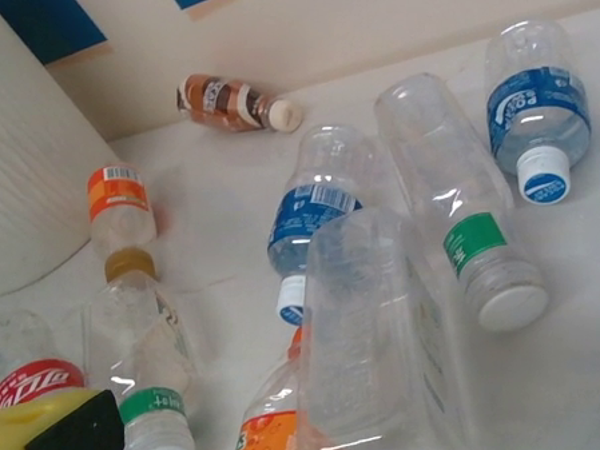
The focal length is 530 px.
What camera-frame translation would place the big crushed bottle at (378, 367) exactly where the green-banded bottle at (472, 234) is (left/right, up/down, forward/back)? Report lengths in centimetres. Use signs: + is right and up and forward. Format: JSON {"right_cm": 5.4, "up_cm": 5.4, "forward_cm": 7.8}
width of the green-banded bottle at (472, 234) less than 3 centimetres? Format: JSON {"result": false}
